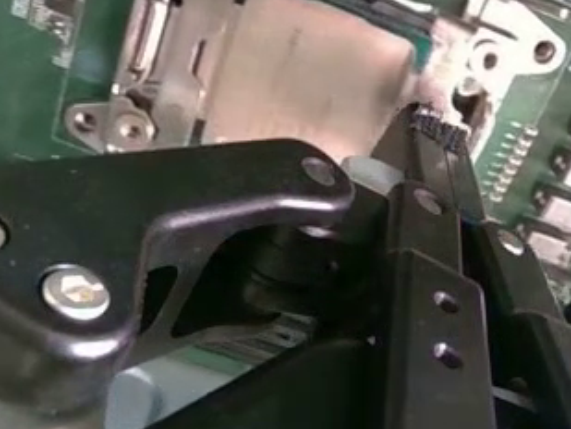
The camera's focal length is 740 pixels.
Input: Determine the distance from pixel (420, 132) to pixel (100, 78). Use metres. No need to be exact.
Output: 0.08 metres
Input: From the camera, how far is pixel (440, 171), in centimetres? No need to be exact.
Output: 14 centimetres
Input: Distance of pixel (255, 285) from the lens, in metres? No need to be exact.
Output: 0.11 metres
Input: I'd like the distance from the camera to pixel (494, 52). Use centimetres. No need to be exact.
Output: 16 centimetres
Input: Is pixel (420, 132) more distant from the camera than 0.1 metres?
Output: yes
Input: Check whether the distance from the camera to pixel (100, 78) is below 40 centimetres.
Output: yes
